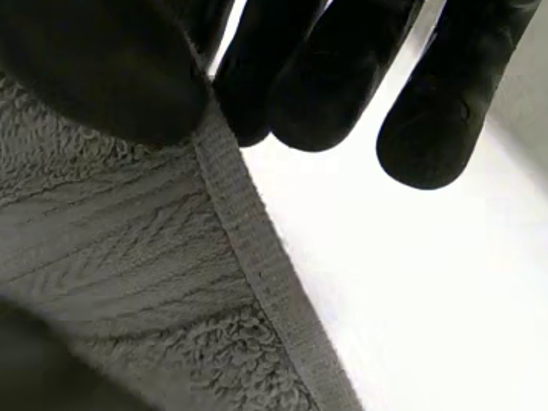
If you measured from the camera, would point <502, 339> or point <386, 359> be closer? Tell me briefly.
That's point <386, 359>.
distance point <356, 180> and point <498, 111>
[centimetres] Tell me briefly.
Approximately 29.0 centimeters.
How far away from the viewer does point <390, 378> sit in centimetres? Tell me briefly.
Somewhere near 29.7 centimeters.
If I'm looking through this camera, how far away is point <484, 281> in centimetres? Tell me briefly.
It's about 40.8 centimeters away.
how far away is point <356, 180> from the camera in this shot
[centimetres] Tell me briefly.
39.2 centimeters or so.
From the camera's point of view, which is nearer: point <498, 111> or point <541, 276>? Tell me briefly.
The nearer one is point <541, 276>.
